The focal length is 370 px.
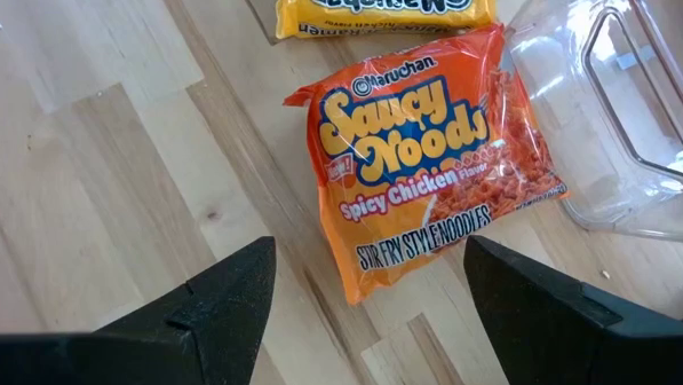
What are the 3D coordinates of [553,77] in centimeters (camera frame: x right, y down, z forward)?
(14.1, -7.6, 24.6)

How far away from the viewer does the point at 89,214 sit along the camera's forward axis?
20.4 centimetres

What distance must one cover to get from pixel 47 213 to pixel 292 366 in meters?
0.16

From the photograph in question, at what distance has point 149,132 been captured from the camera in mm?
213

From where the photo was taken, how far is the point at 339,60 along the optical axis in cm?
23.1

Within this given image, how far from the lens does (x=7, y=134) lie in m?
0.20

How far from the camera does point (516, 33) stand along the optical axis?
9.63 inches

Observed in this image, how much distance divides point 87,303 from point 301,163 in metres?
0.14

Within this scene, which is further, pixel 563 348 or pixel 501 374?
pixel 501 374

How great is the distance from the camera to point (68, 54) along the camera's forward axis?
0.21m

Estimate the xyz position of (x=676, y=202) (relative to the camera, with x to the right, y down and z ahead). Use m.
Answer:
(0.224, 0.007, 0.246)

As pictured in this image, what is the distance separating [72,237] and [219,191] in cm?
8.1

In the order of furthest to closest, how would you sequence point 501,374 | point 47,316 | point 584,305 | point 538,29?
point 538,29 > point 501,374 > point 47,316 > point 584,305

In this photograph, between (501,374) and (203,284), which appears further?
(501,374)

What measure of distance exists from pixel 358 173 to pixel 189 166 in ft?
0.32

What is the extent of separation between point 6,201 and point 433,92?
0.774 feet

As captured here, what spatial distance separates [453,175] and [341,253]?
70 millimetres

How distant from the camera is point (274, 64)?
0.23 metres

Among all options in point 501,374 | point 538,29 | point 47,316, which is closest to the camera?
point 47,316

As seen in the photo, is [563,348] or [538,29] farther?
[538,29]

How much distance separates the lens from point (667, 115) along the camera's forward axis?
25.3cm

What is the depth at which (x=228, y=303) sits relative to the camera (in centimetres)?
7.2

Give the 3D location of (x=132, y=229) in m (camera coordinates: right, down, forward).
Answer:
(-0.116, 0.021, 0.205)
